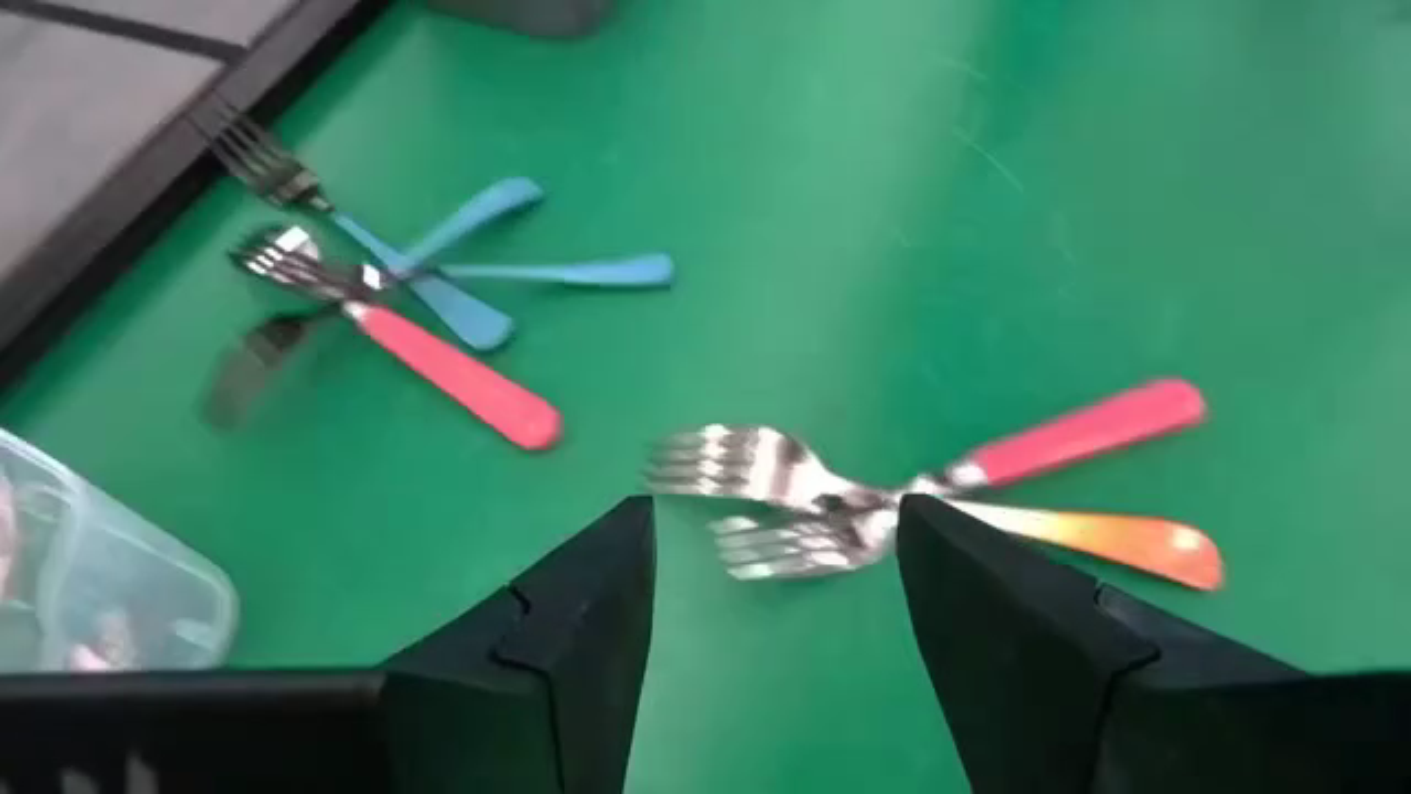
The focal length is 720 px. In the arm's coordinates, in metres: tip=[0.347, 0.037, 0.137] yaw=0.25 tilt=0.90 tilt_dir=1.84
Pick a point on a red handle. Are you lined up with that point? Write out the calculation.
Red handle: at (512, 409)
Spot straight below the gripper: (755, 691)
Gap right in the image ≈ -0.091 m
Gap up in the image ≈ 0.101 m
Image right, in the arm's axes = (cos(yaw), sin(yaw)) = (cos(0.25), sin(0.25)) = (0.969, 0.247)
Image up, in the arm's axes = (-sin(yaw), cos(yaw)) = (-0.247, 0.969)
Move = gap right * image right + gap up * image up = -0.091 * (0.969, 0.247) + 0.101 * (-0.247, 0.969) = (-0.113, 0.075) m
Goal = tip + move = (0.347, 0.037) + (-0.113, 0.075) = (0.234, 0.112) m
Length of the move = sqrt((-0.113)^2 + 0.075^2) = 0.136 m
Lined up (within 0.02 m)? 0.136 >= 0.02, so no
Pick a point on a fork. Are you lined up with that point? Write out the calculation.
Fork: at (261, 164)
Spot straight below the gripper: (755, 691)
Gap right in the image ≈ -0.235 m
Gap up in the image ≈ 0.240 m
Image right, in the arm's axes = (cos(yaw), sin(yaw)) = (cos(0.25), sin(0.25)) = (0.969, 0.247)
Image up, in the arm's axes = (-sin(yaw), cos(yaw)) = (-0.247, 0.969)
Move = gap right * image right + gap up * image up = -0.235 * (0.969, 0.247) + 0.240 * (-0.247, 0.969) = (-0.287, 0.175) m
Goal = tip + move = (0.347, 0.037) + (-0.287, 0.175) = (0.060, 0.212) m
Length of the move = sqrt((-0.287)^2 + 0.175^2) = 0.336 m
Lined up (within 0.02 m)? 0.336 >= 0.02, so no
